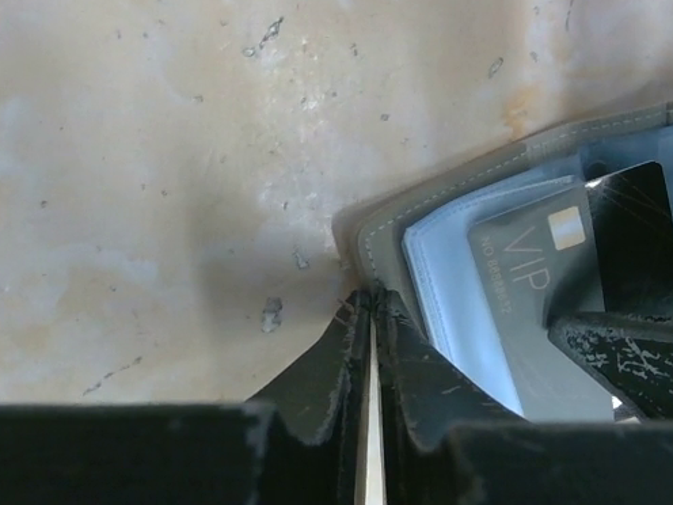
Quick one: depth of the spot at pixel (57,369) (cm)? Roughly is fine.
Approximately 13 centimetres
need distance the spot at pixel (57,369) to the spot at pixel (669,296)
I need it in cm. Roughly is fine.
Approximately 16 centimetres
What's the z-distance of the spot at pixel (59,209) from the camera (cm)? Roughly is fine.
Approximately 12 centimetres
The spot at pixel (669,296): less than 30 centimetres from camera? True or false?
True
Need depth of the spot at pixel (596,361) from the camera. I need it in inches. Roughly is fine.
Approximately 6 inches
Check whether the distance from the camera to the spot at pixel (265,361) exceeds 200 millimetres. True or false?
False
